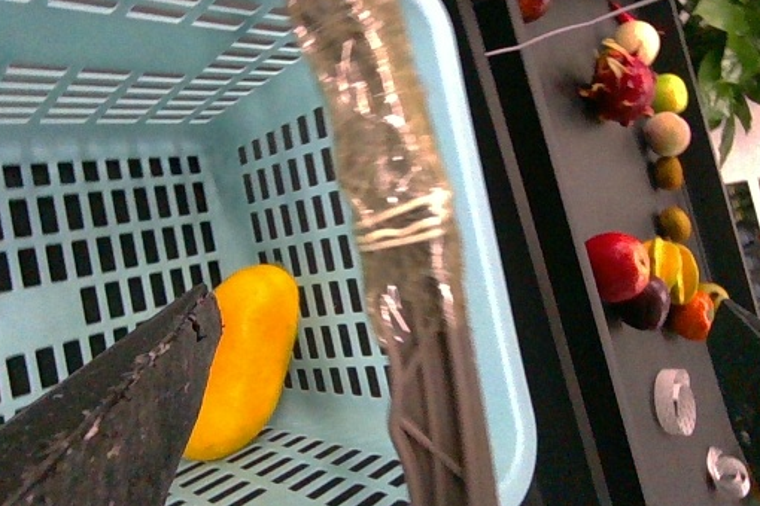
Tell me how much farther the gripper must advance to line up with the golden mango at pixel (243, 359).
Roughly 166 mm.

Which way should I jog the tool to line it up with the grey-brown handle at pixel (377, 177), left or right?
Hmm, left.

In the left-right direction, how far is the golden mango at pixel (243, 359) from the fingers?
Maybe 104 mm to the left.

